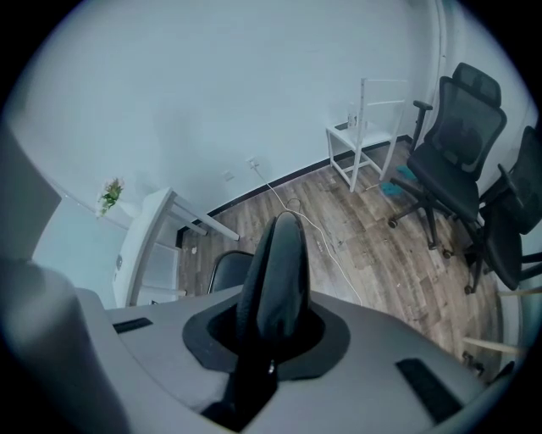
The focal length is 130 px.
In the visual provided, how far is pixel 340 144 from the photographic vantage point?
3.499ft

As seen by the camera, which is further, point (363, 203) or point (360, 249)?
point (363, 203)

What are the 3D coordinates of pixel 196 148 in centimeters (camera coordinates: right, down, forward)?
(-59.3, -57.5, 85.3)

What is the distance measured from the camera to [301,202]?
117.7cm

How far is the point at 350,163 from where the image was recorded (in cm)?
116.4

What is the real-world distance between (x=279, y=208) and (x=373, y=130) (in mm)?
1030

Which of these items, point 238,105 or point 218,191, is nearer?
point 238,105

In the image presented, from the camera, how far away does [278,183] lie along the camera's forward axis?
1.345m

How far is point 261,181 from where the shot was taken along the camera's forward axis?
1.289 metres

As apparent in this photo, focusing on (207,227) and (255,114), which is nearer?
(255,114)

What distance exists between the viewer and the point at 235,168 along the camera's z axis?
3.597 ft

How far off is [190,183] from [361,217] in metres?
1.557

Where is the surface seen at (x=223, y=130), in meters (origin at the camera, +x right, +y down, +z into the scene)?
(-0.357, -0.672, 0.795)

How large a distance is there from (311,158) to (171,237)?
1.963 meters

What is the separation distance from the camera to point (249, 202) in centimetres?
141.5

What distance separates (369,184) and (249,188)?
3.939 ft

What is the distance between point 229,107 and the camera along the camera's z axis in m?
0.673

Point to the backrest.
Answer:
(275, 264)
